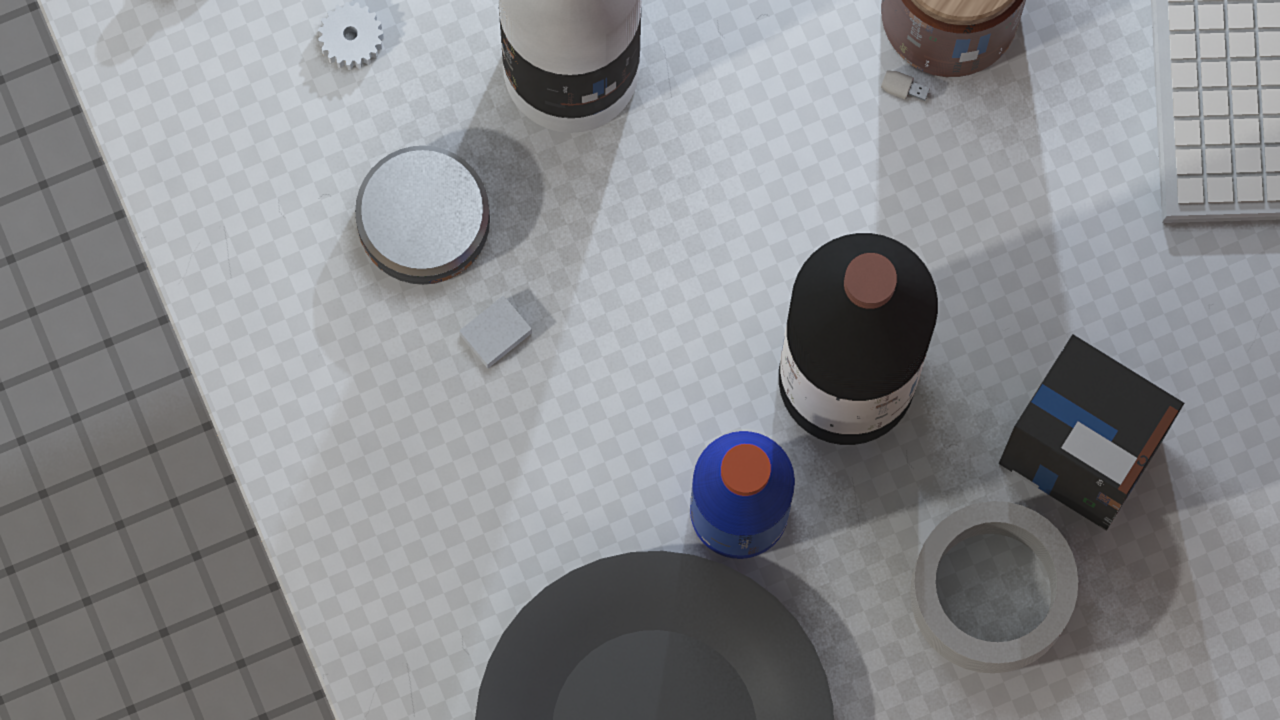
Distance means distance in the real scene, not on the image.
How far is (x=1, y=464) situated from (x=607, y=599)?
41.86 inches

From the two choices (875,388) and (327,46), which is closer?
(875,388)

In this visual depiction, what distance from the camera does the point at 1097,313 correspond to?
346.6cm

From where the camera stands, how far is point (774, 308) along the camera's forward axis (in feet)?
11.368

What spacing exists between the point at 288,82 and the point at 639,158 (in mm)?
231

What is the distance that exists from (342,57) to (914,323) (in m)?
0.480

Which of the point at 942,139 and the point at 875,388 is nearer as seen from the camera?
the point at 875,388

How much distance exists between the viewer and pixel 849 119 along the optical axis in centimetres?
348.9

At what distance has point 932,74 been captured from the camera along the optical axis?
11.442ft

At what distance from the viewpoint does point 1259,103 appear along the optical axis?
3.478m

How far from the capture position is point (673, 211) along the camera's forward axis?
3476 millimetres

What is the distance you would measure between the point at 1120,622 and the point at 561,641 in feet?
1.161

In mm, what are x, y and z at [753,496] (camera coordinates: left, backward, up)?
(-69, -3303, -83)

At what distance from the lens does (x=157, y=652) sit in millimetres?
4328

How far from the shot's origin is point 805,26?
3500mm

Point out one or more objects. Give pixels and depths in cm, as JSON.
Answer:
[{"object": "bottle", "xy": [856, 337], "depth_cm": 319.2}]

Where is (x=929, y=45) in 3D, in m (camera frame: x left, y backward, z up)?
(-0.183, -3.422, 0.198)
